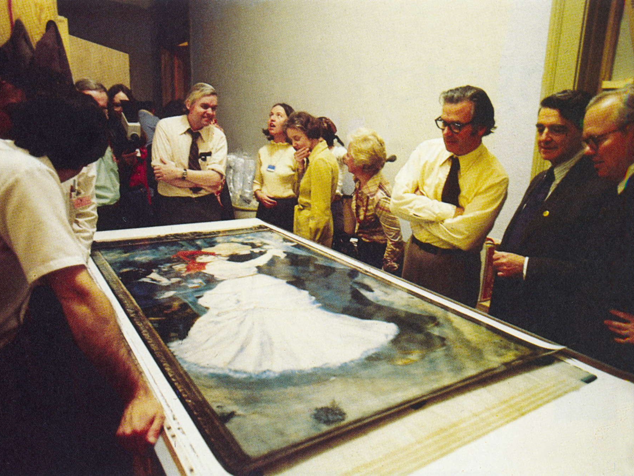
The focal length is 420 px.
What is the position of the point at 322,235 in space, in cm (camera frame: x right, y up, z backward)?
(4, 1, -295)

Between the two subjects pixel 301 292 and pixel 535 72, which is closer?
pixel 301 292

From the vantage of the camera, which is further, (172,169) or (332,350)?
(172,169)

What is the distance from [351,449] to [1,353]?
2.83 feet

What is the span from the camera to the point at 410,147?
3359 mm

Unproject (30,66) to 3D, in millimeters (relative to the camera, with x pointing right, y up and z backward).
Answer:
(-1422, 850, -2118)

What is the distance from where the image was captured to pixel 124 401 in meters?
0.92

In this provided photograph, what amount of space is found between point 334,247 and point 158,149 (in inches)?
59.4

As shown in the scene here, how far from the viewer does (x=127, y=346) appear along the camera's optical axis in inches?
42.4

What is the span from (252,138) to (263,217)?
101 inches

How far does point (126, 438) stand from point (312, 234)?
213cm

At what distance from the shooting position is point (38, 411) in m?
1.09

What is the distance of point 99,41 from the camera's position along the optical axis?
6.39m

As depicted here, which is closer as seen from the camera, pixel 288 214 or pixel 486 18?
pixel 486 18

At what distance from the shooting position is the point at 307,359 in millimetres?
1103

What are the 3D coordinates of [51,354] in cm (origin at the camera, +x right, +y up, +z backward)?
(-82, -36, -131)

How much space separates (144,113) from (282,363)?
12.2ft

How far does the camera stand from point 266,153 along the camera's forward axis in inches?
140

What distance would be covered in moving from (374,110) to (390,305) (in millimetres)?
2625

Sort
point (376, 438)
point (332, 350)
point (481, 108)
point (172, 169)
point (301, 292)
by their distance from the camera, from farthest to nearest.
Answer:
point (172, 169) → point (481, 108) → point (301, 292) → point (332, 350) → point (376, 438)

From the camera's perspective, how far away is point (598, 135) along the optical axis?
1.36m

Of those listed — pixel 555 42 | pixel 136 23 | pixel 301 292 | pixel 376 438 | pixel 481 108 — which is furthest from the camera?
pixel 136 23

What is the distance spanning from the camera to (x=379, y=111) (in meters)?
3.64
